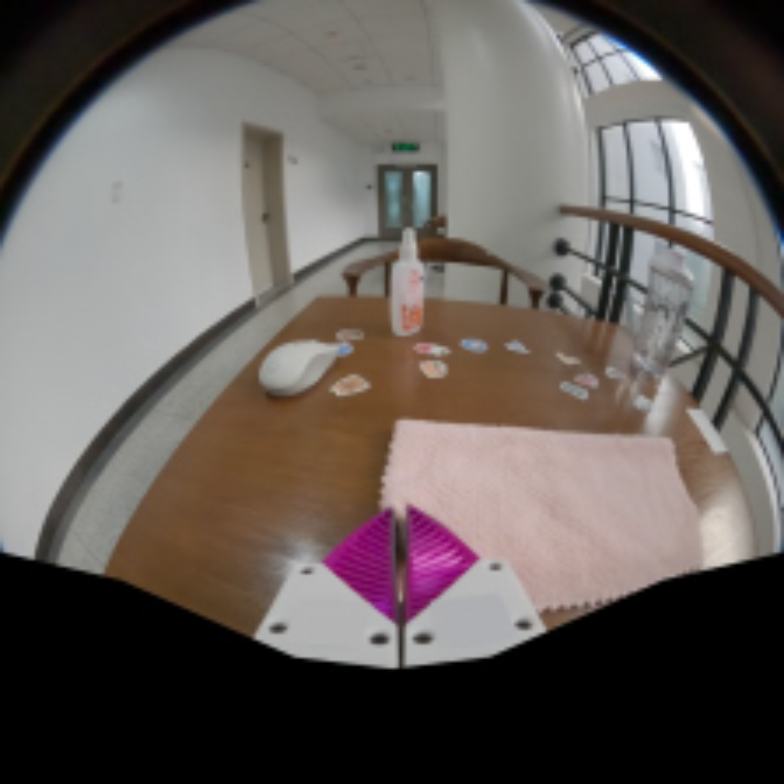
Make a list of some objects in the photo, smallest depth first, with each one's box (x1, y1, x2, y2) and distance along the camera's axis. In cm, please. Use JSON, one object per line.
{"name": "pink cloth", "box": [382, 420, 700, 612], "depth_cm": 17.4}
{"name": "white computer mouse", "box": [259, 340, 340, 396], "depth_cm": 31.3}
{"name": "small sticker", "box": [329, 374, 371, 396], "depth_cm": 33.9}
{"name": "small sticker", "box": [420, 360, 448, 378], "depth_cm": 36.7}
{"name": "clear plastic bottle", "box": [392, 228, 424, 336], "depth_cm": 39.1}
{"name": "wooden chair", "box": [343, 238, 546, 308], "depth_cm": 103.8}

